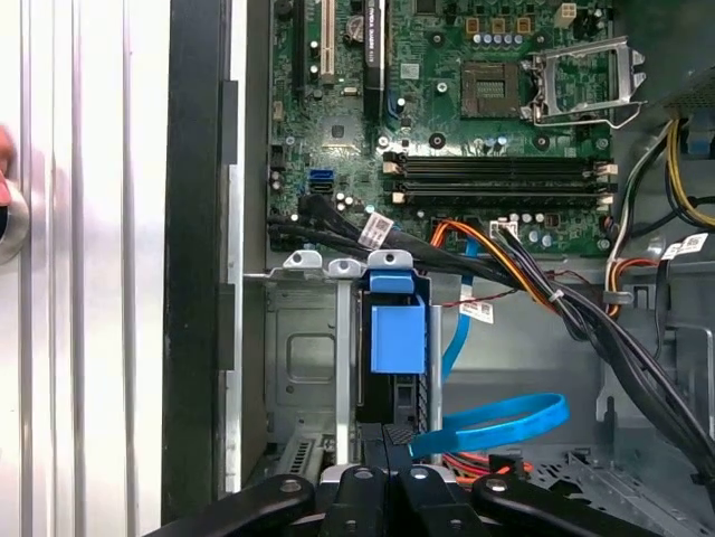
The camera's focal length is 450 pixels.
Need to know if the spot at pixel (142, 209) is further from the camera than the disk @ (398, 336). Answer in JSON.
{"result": true}
